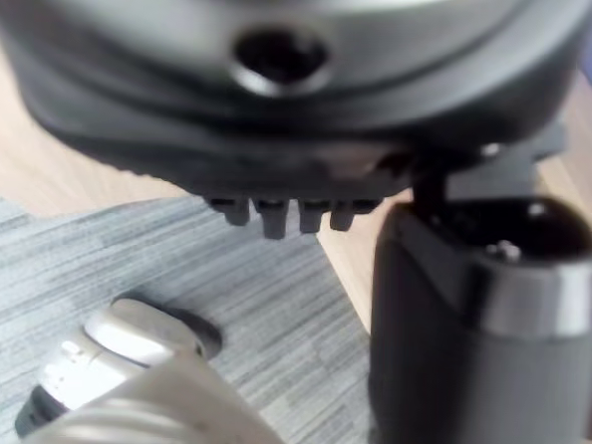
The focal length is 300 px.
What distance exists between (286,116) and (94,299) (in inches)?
21.80

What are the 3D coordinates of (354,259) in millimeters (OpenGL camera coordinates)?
(116, -76, -576)

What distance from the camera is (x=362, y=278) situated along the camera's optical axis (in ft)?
1.888

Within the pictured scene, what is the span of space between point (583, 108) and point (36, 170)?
1.714 feet

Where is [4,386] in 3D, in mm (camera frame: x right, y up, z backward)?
(-423, -238, -413)

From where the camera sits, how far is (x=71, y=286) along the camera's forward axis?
47.2 centimetres

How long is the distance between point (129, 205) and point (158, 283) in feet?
0.478

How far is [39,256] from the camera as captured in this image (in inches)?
18.53

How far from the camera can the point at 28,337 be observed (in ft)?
1.436

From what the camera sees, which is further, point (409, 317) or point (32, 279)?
point (32, 279)

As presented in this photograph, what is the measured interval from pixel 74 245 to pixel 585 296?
603 mm

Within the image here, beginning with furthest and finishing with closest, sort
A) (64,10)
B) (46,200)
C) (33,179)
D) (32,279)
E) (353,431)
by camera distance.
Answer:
(353,431)
(32,279)
(46,200)
(33,179)
(64,10)

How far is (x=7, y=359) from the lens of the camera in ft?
1.387

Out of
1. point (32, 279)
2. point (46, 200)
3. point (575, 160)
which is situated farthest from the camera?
point (32, 279)

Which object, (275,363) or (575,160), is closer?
(575,160)

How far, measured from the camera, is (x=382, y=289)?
0.060m

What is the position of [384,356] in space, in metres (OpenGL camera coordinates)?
(0.018, -0.027, -0.057)

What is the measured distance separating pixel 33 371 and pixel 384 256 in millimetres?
589

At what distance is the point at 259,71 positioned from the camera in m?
0.049

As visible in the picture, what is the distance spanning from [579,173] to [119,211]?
601mm

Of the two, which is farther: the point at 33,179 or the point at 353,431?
the point at 353,431

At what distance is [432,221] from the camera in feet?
0.179

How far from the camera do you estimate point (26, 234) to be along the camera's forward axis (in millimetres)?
474
